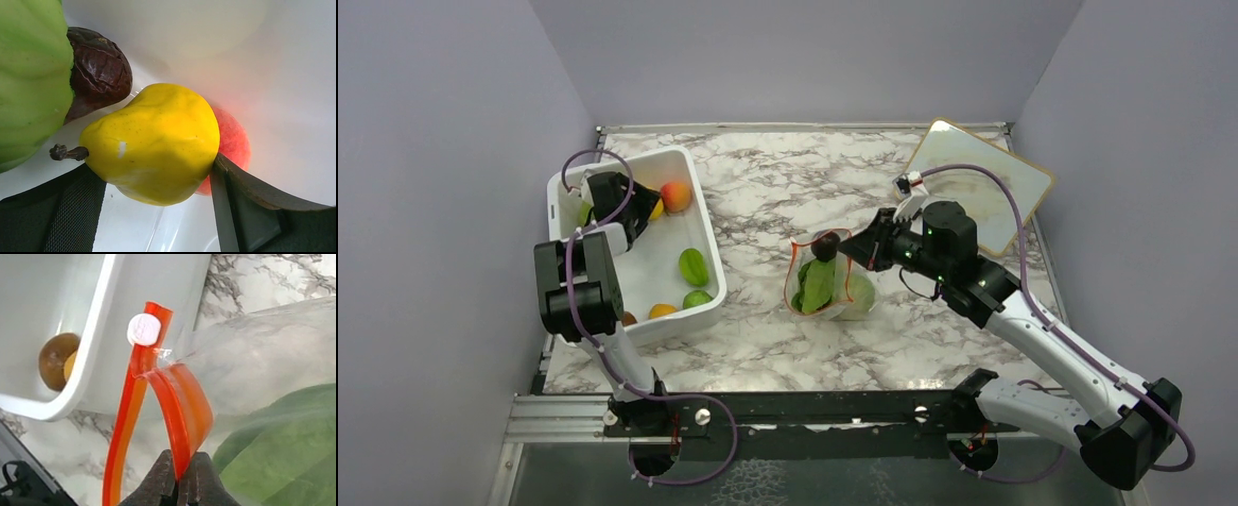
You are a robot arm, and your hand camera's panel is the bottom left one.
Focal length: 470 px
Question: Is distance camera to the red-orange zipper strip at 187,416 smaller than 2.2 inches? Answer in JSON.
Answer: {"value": false}

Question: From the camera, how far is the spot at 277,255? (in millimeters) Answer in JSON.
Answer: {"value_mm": 451}

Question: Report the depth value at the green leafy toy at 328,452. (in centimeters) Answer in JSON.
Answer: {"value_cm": 27.5}

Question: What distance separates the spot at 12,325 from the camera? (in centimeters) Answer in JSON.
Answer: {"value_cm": 62.9}

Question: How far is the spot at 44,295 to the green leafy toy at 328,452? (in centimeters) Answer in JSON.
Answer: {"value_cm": 49.5}

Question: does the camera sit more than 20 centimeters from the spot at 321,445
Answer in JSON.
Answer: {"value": true}

